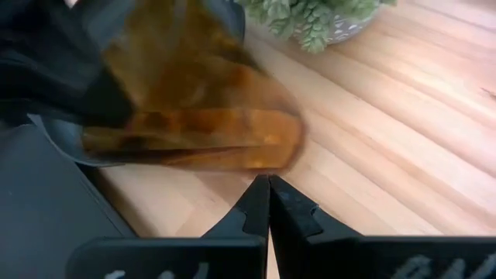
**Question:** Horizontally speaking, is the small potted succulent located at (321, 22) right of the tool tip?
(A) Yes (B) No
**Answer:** (A)

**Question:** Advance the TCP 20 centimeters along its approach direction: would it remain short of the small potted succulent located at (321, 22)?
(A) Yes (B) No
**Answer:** (B)

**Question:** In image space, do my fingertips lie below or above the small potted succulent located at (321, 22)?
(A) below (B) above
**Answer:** (A)

